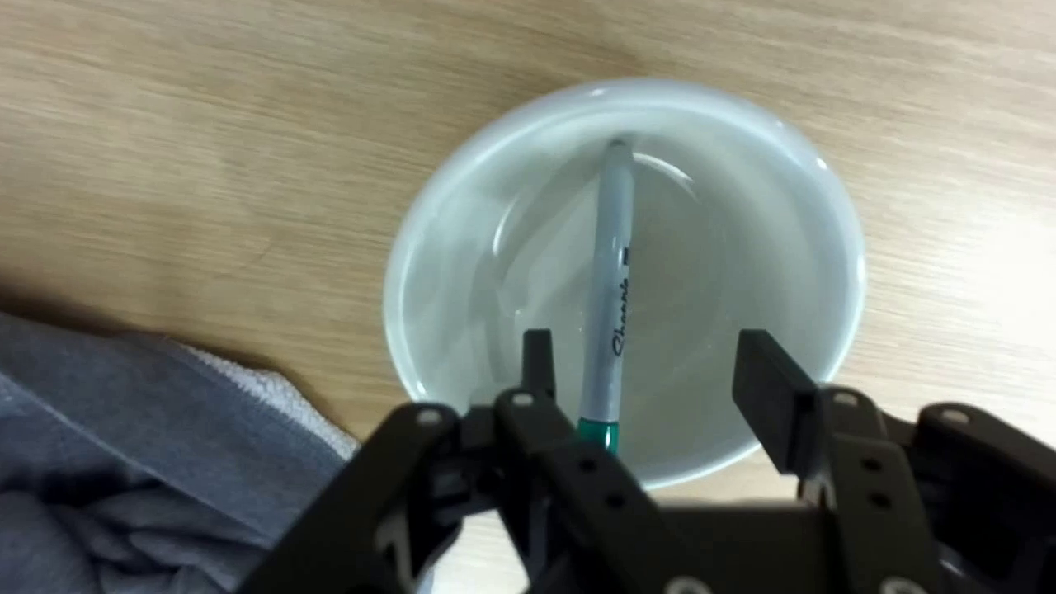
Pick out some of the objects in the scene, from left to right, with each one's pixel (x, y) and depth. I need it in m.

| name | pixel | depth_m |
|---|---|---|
| gray cloth | [129, 464] | 0.252 |
| white bowl | [739, 223] | 0.192 |

